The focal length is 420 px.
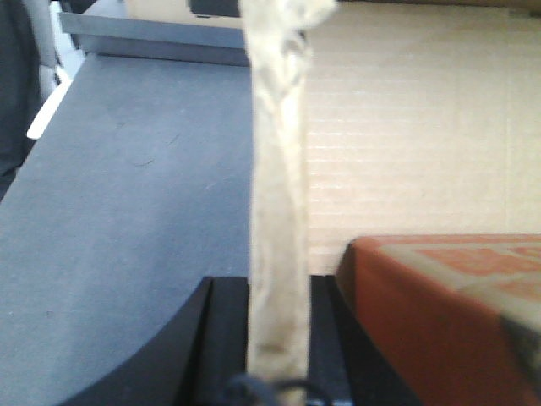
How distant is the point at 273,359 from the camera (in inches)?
2.83

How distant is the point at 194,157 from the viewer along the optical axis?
2.192ft

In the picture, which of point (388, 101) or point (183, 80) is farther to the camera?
point (183, 80)

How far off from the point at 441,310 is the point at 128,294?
441 mm

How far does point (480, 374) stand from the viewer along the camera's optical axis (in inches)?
4.72

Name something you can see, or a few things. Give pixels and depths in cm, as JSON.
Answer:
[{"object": "red-brown carton", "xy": [439, 313], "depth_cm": 13.5}]

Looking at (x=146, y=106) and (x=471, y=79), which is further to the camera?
(x=146, y=106)

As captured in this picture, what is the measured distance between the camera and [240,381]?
0.07 metres

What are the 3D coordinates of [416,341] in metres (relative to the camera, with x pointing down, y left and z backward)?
(0.057, -0.056, -0.152)

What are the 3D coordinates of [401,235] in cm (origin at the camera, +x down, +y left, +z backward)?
(3.0, -8.1, -24.2)

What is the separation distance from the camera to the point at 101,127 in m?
0.70

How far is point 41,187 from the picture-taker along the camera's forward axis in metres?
0.61

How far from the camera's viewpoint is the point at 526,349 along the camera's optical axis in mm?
104

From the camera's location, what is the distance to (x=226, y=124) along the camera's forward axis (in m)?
0.74

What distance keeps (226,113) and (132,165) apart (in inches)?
7.95

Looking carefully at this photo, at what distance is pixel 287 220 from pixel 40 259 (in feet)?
1.76

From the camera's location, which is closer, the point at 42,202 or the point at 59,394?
the point at 59,394

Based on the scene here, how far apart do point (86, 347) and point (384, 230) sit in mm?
369
